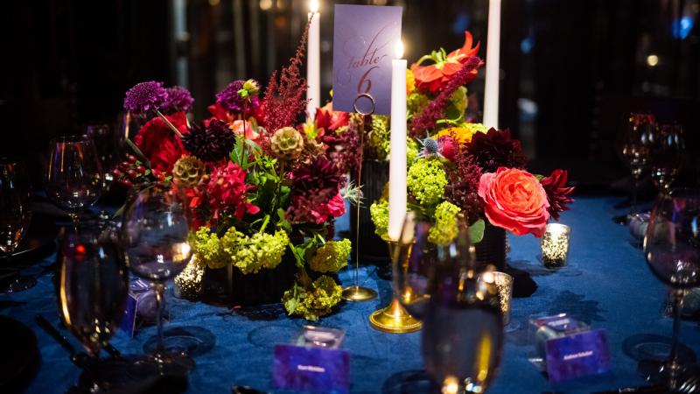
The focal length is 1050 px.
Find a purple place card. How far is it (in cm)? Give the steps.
Pixel: (577, 355)
Opposite edges: (547, 363), (607, 348)
Size in pixels = √((607 - 547)² + (363 - 348)²) = 62 px
Real size ≈ 7.5 cm
Depth = focal length · real size / size in pixels = 1050 · 7.5 / 62 = 127.0 cm
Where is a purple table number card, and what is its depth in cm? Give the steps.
Pixel: (364, 57)
Opposite edges: (360, 111), (368, 5)
Size in pixels = √((368 - 360)² + (111 - 5)²) = 106 px
Real size ≈ 15.5 cm
Depth = focal length · real size / size in pixels = 1050 · 15.5 / 106 = 153.5 cm
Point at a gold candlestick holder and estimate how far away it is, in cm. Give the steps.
Pixel: (394, 309)
Opposite edges: (391, 241), (395, 333)
Size in pixels = √((395 - 391)² + (333 - 241)²) = 92 px
Real size ≈ 12.4 cm
Depth = focal length · real size / size in pixels = 1050 · 12.4 / 92 = 141.5 cm
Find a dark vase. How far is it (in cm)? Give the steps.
Pixel: (366, 224)
Opposite edges: (367, 261), (372, 159)
Size in pixels = √((372 - 367)² + (261 - 159)²) = 102 px
Real size ≈ 16.2 cm
Depth = focal length · real size / size in pixels = 1050 · 16.2 / 102 = 166.8 cm
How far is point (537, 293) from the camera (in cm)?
153.1
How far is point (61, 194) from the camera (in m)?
1.57
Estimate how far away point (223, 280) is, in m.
1.49
